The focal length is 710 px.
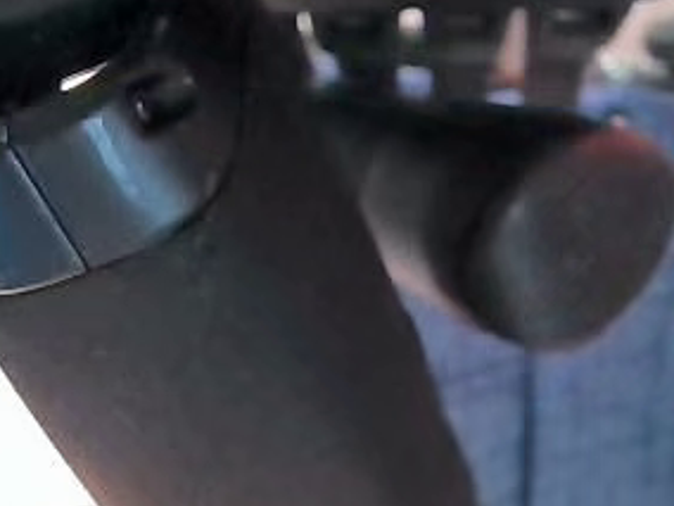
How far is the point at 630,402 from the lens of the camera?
341 millimetres

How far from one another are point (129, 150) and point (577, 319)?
0.060m

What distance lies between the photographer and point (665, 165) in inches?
3.54

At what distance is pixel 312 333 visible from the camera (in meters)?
0.066

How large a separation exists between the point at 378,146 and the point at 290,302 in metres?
0.048

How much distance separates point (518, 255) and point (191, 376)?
0.137ft

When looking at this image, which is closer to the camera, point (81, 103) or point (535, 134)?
point (81, 103)

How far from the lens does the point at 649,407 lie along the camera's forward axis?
347mm

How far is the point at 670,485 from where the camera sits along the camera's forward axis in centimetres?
36.2

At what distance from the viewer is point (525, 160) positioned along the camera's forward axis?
0.084 m

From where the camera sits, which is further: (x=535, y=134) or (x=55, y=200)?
(x=535, y=134)

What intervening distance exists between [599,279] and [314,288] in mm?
43

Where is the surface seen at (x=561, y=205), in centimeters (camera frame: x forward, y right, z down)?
(8.4, 2.7, -0.6)

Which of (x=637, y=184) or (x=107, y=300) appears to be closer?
(x=107, y=300)

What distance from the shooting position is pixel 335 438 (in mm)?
69

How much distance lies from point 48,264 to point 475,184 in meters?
0.051

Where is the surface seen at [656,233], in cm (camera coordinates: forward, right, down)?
(9.0, 4.1, -0.3)

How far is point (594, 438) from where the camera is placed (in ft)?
1.093

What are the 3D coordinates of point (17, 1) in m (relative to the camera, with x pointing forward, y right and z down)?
(0.054, -0.023, -0.019)

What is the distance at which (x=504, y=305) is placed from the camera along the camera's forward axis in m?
0.087
